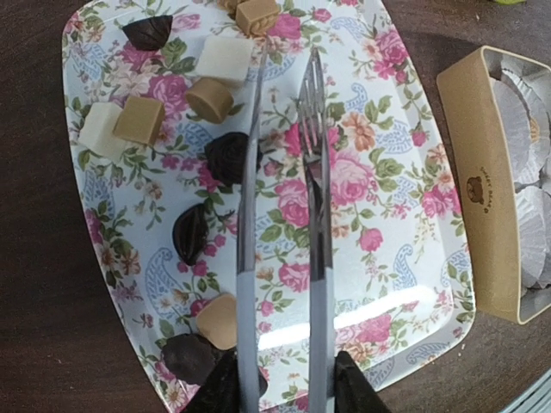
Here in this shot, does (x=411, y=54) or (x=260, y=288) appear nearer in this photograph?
(x=260, y=288)

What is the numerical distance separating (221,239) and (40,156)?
13.2 cm

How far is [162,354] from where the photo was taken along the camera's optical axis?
144 mm

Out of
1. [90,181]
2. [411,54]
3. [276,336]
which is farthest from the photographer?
[411,54]

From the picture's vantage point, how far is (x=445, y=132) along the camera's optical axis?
0.605ft

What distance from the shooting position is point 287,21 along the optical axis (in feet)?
0.53

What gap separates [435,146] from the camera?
0.545 ft

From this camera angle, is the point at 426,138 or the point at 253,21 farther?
the point at 426,138

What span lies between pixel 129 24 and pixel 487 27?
314 millimetres

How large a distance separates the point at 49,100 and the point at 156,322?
15.8 centimetres

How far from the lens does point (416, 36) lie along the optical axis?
18.3cm

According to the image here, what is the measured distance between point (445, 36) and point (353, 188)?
0.17m

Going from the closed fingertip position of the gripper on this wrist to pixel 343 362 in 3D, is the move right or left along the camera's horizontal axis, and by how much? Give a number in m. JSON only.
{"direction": "right", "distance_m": 0.018}

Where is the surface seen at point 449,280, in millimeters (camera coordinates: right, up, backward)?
(118, -47, -180)

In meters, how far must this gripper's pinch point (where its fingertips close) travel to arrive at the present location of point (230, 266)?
0.07

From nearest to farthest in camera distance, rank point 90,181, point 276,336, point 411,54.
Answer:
point 90,181, point 276,336, point 411,54

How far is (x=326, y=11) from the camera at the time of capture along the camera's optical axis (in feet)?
0.55

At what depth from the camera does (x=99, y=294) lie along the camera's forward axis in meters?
0.14

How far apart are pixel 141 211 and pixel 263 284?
7.8 centimetres

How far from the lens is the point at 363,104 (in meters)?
0.17

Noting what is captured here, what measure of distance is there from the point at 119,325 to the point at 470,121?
25.8 cm

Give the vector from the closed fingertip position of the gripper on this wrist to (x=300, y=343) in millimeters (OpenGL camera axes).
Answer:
(9, -24, -67)

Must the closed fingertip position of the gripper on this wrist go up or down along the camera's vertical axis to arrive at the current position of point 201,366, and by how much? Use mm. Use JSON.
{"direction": "down", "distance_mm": 24}

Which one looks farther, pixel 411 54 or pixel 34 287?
pixel 411 54

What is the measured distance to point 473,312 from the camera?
0.17 m

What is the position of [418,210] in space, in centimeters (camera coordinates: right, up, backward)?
(8.8, 0.3, -17.5)

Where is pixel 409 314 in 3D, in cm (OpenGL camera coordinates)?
(8.4, -6.7, -17.4)
